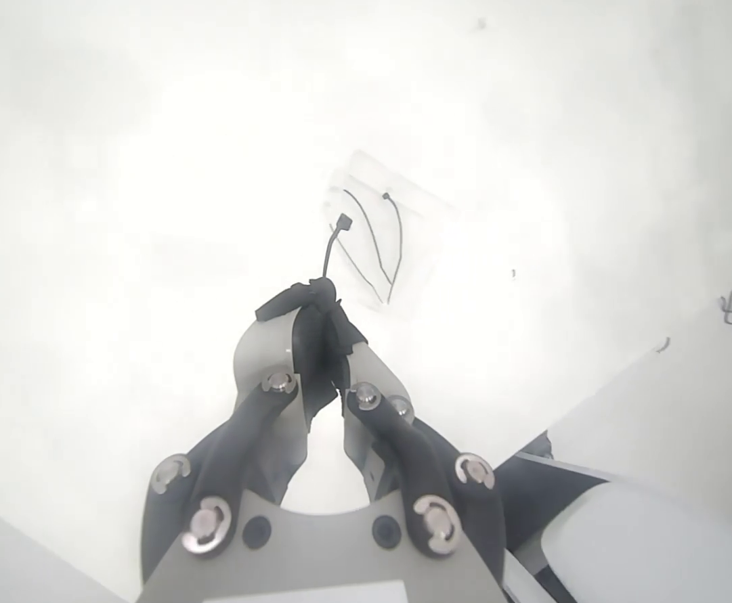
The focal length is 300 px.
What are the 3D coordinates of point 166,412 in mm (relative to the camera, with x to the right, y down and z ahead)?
(-166, 92, 224)

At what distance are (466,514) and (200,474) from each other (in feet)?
0.200

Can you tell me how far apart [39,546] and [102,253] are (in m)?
0.251

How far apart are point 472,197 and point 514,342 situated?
16.2 cm

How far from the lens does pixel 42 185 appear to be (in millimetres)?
175

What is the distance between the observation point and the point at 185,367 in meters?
0.225

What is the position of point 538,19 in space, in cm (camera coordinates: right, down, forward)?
(13.8, -23.1, 28.4)

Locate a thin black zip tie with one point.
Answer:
(345, 222)

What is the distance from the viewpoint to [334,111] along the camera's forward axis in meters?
0.236

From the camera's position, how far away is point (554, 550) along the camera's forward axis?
1.210 feet

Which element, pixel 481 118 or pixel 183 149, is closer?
pixel 183 149

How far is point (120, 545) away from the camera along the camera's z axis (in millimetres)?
226

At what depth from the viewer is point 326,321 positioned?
12.2 cm

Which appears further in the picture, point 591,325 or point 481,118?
point 591,325

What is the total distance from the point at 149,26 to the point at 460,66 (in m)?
0.227

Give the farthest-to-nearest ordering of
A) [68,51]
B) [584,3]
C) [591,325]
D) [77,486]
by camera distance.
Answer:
[591,325], [584,3], [77,486], [68,51]

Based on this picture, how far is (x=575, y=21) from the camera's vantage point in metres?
0.298

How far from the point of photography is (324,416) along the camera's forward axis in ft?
0.924
